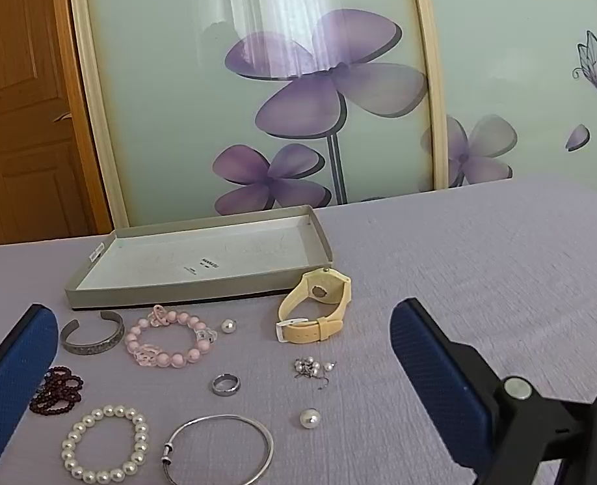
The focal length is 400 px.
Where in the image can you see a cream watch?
(313, 306)

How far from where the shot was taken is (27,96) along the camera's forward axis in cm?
125.1

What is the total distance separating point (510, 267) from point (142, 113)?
825 mm

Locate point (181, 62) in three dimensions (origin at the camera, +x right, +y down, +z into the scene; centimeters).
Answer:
(-26.0, -41.1, 82.1)

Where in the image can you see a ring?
(225,385)

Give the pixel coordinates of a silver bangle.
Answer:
(218, 454)

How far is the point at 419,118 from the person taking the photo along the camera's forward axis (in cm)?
93.8

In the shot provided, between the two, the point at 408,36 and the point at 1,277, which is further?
the point at 408,36

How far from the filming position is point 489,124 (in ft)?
3.258

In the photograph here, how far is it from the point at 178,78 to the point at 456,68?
70.4cm

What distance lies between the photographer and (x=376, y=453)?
0.735ft

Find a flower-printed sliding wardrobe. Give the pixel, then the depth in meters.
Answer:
(289,27), 0.819 meters

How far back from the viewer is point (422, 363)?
9.6 cm

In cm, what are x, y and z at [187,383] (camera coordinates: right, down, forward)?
(-8.4, 11.4, 29.8)

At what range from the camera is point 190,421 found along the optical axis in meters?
0.257

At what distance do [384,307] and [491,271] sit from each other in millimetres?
134

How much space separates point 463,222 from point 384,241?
0.125 m

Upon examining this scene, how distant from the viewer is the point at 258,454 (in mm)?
232

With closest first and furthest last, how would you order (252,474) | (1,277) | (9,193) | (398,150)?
(252,474) → (1,277) → (398,150) → (9,193)

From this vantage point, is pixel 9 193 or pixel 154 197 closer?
pixel 154 197

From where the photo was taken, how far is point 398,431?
0.780ft
